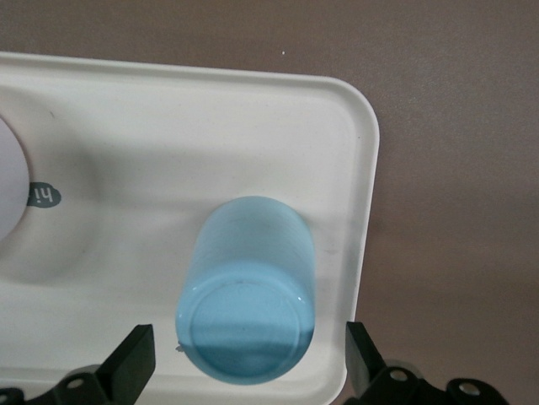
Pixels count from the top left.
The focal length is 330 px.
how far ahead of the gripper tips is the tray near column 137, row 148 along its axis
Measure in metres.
0.035 metres.
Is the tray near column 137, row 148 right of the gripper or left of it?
Left.
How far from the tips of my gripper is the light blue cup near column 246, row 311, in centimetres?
4.9 centimetres.
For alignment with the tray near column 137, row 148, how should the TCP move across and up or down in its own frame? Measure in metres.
Left by 0.069 metres and up by 0.094 metres.
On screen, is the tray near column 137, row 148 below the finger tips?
No.
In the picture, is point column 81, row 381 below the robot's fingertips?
Yes.
